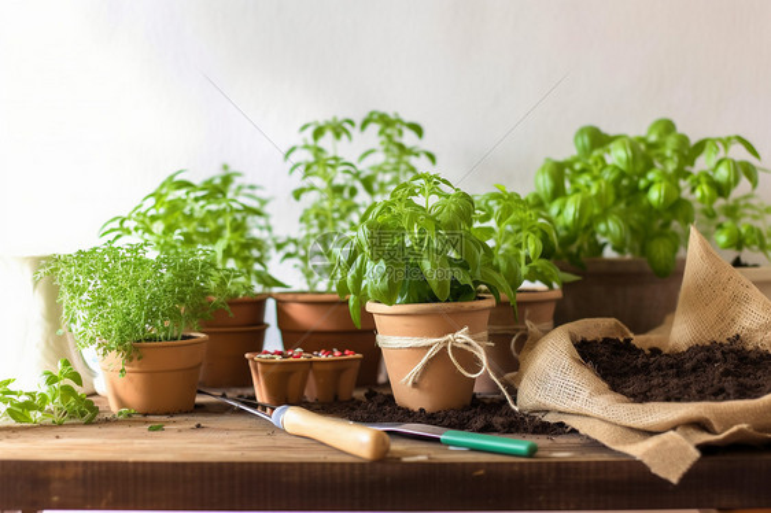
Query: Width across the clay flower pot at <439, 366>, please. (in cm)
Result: About 11.0 centimetres.
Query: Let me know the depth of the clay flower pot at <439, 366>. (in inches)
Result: Approximately 43.4 inches.
